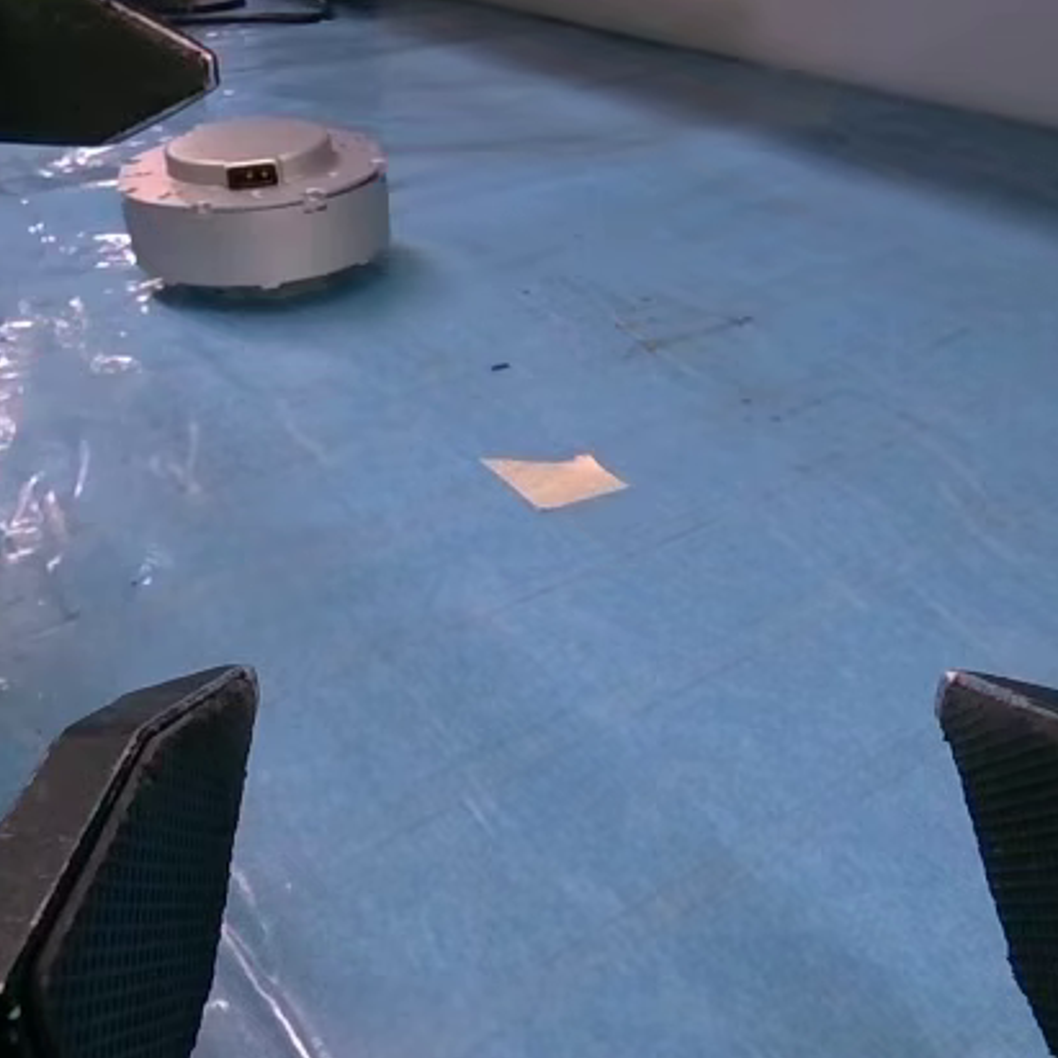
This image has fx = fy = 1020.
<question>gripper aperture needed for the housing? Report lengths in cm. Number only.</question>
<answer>8.6</answer>
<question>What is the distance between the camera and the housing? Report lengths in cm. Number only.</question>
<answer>31.7</answer>
